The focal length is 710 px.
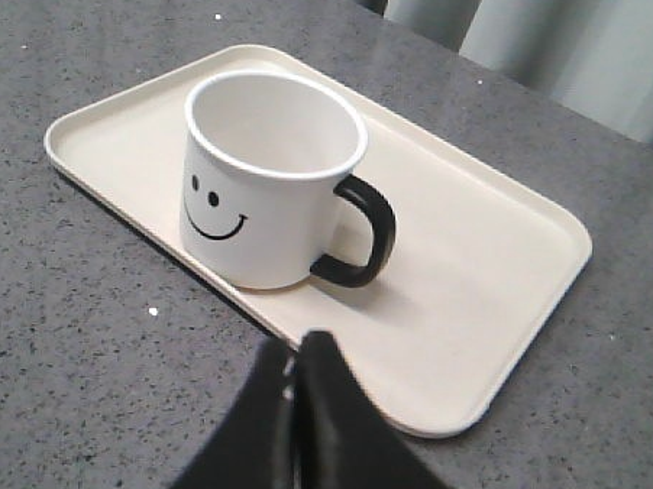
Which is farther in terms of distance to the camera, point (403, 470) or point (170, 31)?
point (170, 31)

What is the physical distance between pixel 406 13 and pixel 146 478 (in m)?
0.516

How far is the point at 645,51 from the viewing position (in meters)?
0.566

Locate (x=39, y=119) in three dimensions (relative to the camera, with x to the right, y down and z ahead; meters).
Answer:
(-0.188, -0.082, 0.457)

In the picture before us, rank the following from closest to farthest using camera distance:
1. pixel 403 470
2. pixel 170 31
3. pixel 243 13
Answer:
pixel 403 470, pixel 170 31, pixel 243 13

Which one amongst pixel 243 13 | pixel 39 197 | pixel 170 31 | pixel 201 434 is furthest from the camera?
pixel 243 13

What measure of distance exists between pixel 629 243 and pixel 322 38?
0.987ft

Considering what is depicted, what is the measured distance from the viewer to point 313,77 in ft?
1.797

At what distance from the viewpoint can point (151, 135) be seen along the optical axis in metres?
0.465

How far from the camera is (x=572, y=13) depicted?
0.607 meters

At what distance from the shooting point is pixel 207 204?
349 mm

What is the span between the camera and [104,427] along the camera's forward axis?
1.036 feet

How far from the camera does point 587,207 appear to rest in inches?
20.24

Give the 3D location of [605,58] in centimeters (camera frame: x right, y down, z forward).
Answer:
(23.0, -15.4, 59.3)

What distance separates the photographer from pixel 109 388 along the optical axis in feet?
1.082

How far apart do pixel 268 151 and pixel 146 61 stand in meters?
0.180

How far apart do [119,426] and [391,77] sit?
380 millimetres

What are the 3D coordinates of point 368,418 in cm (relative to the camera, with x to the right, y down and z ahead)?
(0.5, 2.1, 8.7)

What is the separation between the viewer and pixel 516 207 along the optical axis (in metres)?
0.489

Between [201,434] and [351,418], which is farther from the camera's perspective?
[201,434]

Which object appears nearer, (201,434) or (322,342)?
(322,342)

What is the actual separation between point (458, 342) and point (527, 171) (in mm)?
192

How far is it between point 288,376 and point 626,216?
471 mm
